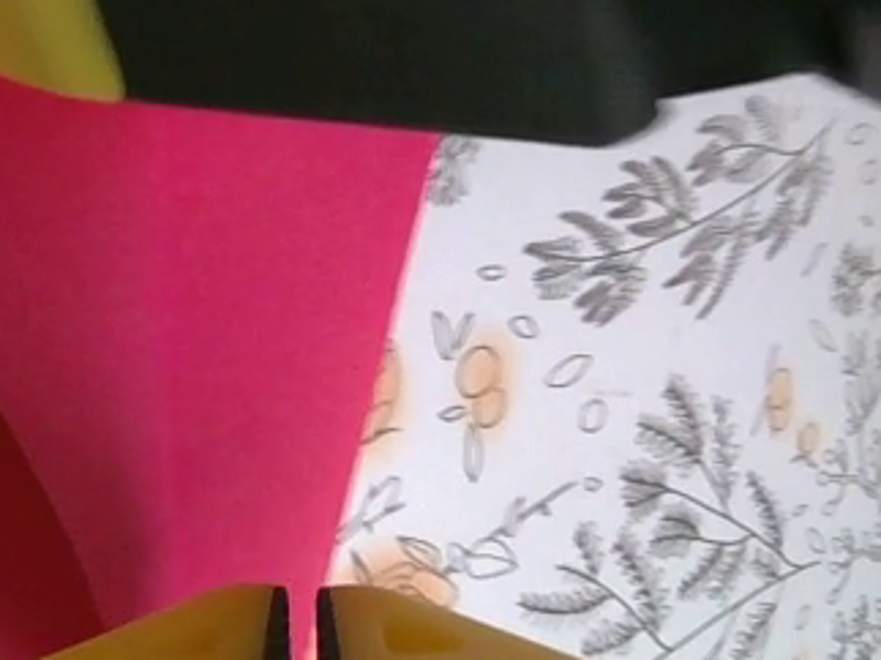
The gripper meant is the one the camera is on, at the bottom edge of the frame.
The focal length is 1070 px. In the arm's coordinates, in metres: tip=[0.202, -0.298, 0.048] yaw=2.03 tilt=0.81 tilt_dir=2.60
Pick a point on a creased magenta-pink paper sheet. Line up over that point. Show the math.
Creased magenta-pink paper sheet: at (96, 320)
Going straight down, the gripper lands at: (117, 546)
Error right in the image ~ -0.003 m
Error up in the image ~ 0.025 m
Image right, in the arm's axes = (cos(yaw), sin(yaw)) = (cos(2.03), sin(2.03)) = (-0.443, 0.896)
Image up, in the arm's axes = (-sin(yaw), cos(yaw)) = (-0.896, -0.443)
Move = error right * image right + error up * image up = -0.003 * (-0.443, 0.896) + 0.025 * (-0.896, -0.443) = (-0.021, -0.014) m
Goal = tip + move = (0.202, -0.298) + (-0.021, -0.014) = (0.181, -0.312) m
Distance to move = sqrt((-0.021)**2 + (-0.014)**2) = 0.025 m
Lined up already (within 0.02 m)? 0.025 >= 0.02, so no
